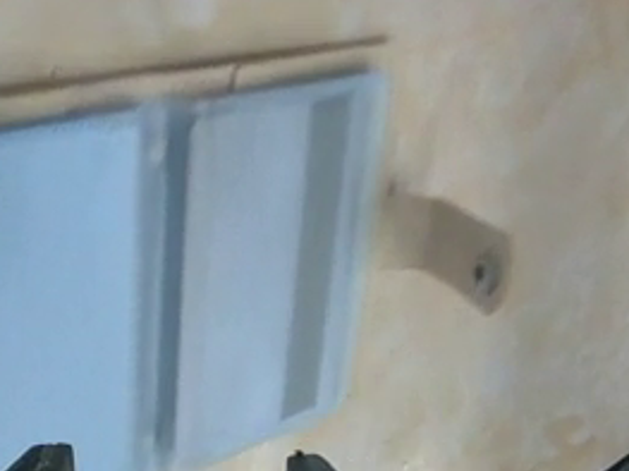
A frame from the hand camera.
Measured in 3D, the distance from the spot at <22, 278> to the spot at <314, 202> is 0.081 m.
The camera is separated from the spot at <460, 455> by 0.371 m.
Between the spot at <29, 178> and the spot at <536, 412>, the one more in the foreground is the spot at <29, 178>.
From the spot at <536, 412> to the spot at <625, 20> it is 0.144 m.
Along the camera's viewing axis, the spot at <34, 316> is 0.216 m out.
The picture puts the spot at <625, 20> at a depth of 0.351 m.
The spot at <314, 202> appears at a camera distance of 0.262 m.
